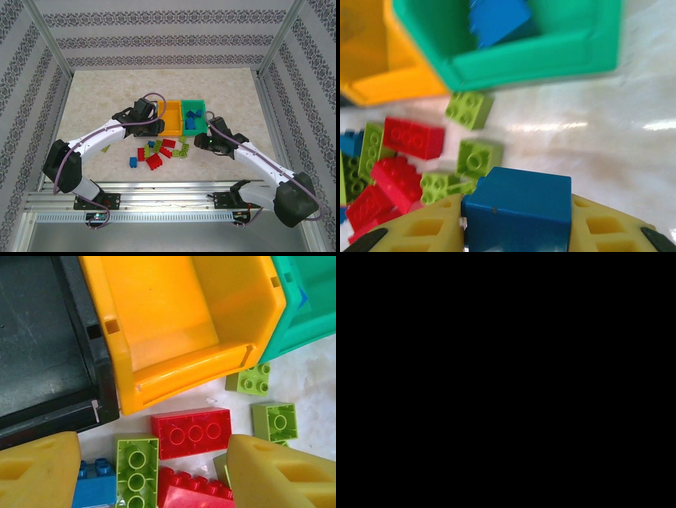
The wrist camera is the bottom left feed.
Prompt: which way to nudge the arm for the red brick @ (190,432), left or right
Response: For the red brick @ (190,432), it's right.

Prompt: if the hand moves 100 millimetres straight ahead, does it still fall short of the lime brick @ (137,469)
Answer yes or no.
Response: No.

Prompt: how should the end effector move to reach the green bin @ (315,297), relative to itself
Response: To get to the green bin @ (315,297): 170 millimetres to the right, 4 millimetres up and 201 millimetres forward.

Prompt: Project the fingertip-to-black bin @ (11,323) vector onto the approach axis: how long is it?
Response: Close to 115 millimetres.

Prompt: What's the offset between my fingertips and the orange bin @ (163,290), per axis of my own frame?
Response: It's 8 millimetres to the right, 19 millimetres up and 162 millimetres forward.

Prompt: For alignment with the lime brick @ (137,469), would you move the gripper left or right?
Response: It's left for the lime brick @ (137,469).

